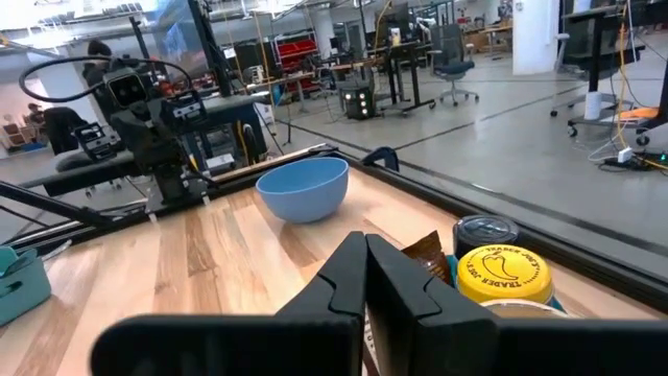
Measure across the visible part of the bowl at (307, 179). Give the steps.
True size ≈ 12.9 cm
Edge pixels: (264, 201), (347, 180)
Apparent size = √((347 − 264)² + (201 − 180)²) = 86 px
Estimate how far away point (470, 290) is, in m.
0.184
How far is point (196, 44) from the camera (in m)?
1.068
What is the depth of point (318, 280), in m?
0.072
